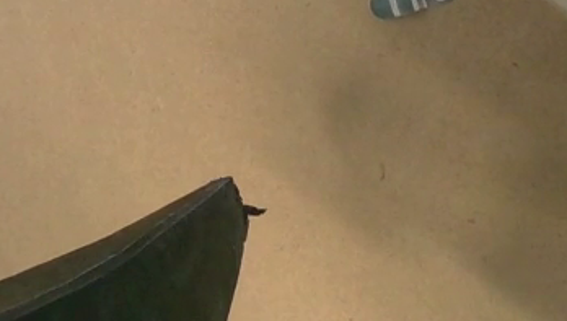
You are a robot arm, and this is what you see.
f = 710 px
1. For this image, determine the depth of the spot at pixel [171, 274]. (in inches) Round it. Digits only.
5
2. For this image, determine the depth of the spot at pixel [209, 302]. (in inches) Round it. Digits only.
5
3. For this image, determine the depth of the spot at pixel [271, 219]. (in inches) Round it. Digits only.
9
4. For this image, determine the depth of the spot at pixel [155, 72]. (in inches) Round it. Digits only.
9
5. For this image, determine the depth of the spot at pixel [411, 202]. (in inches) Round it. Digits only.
7
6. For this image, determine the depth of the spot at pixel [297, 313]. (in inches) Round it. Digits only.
9
